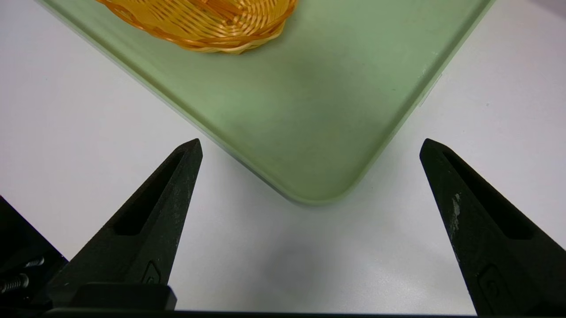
Measured from the camera, point (219, 221) is 20.9 centimeters away.
Measured from the camera, point (410, 33) is 21.7 centimeters away.
Measured from the camera, point (522, 247) is 6.9 centimeters away.
Measured from the camera, point (518, 138) is 20.0 centimeters away.
Measured from the camera, point (481, 138) is 20.2 centimeters away.
